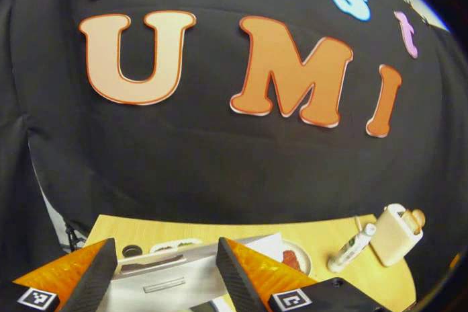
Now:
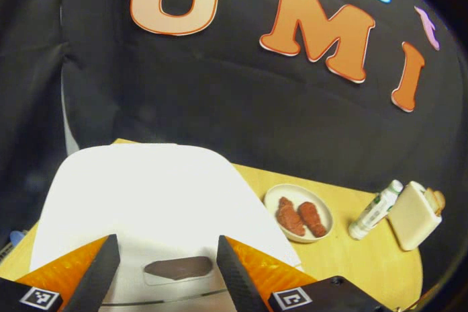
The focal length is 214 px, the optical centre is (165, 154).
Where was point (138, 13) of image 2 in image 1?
[96, 79]
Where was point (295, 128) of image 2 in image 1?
[272, 182]
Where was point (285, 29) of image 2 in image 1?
[256, 85]
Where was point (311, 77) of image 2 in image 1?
[284, 132]
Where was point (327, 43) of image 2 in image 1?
[301, 92]
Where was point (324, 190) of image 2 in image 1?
[302, 231]
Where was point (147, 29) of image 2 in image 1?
[109, 98]
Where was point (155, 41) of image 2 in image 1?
[119, 111]
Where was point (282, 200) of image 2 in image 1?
hidden
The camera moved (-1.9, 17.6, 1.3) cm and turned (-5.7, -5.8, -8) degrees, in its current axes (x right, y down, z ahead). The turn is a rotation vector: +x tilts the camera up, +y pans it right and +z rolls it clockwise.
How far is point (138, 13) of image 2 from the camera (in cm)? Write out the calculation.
Same point in image 1: (96, 79)
Lens distortion: too large to triangulate
Estimated depth ≈ 51.0 cm
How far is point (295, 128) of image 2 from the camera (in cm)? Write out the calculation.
Same point in image 1: (272, 182)
Lens distortion: too large to triangulate
Estimated depth ≈ 55.6 cm
